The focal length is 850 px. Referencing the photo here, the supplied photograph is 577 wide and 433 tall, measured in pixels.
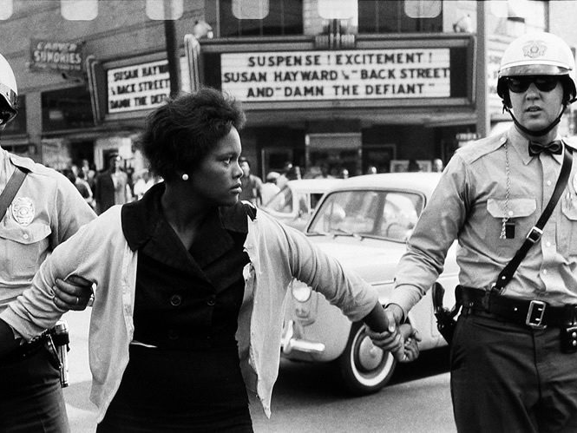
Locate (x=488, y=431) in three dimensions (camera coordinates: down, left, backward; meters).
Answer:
(0.81, -0.76, -3.20)

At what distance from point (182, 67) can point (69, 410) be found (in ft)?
58.4

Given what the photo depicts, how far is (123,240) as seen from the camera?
2.54m

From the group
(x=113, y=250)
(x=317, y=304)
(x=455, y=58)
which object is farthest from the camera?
(x=455, y=58)

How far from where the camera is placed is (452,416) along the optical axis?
232 inches

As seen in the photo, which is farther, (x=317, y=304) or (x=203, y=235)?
(x=317, y=304)

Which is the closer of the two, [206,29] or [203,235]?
[203,235]

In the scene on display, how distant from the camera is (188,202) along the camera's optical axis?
262cm

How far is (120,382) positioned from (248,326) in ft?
1.39

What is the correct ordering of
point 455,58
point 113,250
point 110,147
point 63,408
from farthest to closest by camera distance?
point 110,147, point 455,58, point 63,408, point 113,250

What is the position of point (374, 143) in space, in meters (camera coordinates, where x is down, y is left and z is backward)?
(-2.17, -2.55, -25.16)

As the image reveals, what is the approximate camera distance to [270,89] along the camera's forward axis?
2140 centimetres

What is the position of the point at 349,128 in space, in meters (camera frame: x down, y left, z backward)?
(-2.35, -1.63, -22.71)

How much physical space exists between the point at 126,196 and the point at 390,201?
1334 centimetres

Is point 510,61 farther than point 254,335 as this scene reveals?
Yes

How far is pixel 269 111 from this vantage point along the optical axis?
21.5 m

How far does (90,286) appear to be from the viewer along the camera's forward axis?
2615mm

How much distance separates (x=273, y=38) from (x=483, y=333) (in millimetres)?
18747

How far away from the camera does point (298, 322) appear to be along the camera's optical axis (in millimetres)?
6154

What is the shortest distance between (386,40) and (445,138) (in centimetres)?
515

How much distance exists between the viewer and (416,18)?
22375 mm

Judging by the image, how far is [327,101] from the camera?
2156 centimetres

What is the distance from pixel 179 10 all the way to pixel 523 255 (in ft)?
73.5
